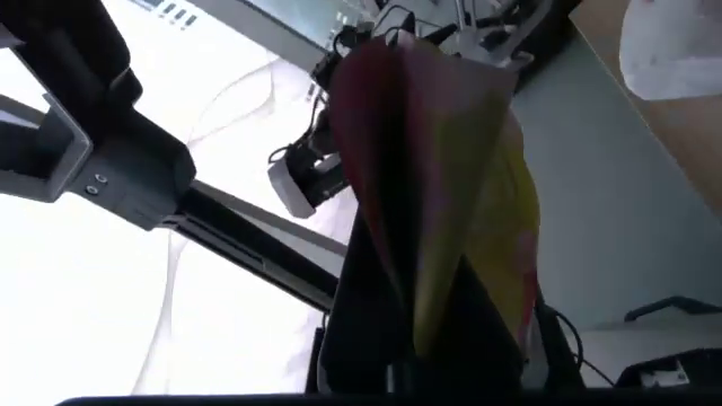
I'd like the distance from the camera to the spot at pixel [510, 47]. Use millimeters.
Roughly 1954 millimeters

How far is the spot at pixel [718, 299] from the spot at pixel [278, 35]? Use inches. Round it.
Roughly 112 inches

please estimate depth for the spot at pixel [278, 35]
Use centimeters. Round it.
Roughly 278 centimeters

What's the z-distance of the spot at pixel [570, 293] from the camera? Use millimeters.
Roughly 1321 millimeters

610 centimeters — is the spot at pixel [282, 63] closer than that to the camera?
Yep

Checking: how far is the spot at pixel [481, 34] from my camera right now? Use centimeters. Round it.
Roughly 208 centimeters

